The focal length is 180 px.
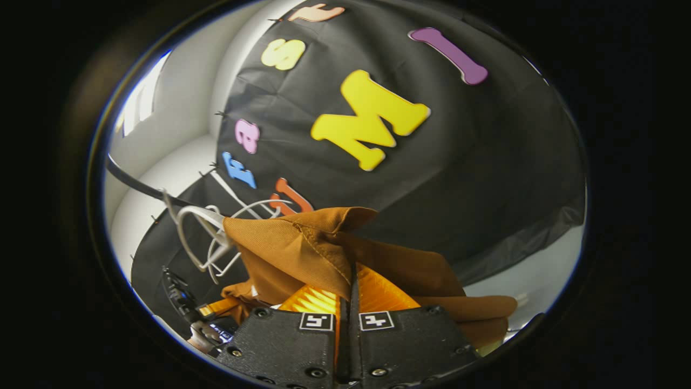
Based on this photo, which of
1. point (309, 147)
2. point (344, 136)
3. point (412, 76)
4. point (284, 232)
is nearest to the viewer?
point (284, 232)

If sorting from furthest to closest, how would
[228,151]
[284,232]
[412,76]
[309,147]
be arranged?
[228,151], [309,147], [412,76], [284,232]

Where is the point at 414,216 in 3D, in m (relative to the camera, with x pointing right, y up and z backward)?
(0.306, -0.086, -0.752)

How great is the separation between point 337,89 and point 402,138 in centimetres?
31.6

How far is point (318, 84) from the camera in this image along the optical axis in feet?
1.668

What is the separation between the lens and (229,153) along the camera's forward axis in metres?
0.970

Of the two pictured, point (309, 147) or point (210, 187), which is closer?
point (309, 147)

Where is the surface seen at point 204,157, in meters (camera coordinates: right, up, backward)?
(-1.720, 0.583, -1.474)

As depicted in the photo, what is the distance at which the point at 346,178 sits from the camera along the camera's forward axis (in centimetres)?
75.7

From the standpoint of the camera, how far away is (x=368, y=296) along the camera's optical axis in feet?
0.289

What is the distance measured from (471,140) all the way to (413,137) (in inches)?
8.42

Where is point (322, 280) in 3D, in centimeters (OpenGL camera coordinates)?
(-1.6, -5.9, -10.1)

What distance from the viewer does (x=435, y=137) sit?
49.9cm

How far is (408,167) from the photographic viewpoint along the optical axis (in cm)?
61.4

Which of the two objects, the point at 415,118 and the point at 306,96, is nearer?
the point at 415,118

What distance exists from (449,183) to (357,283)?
63.4cm

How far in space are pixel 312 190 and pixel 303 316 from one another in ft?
2.804

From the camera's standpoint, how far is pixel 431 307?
0.062m

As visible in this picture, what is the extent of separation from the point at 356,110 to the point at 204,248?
1519 millimetres

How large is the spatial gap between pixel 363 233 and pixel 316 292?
871 mm

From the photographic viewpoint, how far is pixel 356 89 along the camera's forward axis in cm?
48.4

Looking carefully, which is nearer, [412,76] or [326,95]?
[412,76]

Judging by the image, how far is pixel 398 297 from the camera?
0.084m
